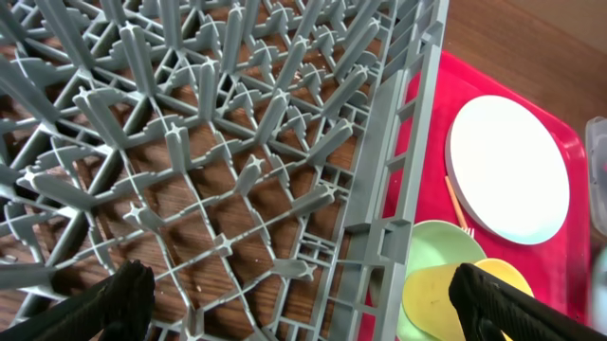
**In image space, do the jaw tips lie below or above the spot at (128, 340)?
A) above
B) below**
A

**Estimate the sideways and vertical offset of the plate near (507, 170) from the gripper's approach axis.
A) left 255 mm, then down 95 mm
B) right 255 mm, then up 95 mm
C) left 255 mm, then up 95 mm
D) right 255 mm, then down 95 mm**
D

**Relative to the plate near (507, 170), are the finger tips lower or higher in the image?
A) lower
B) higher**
A

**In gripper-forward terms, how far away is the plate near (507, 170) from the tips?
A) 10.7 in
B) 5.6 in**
A

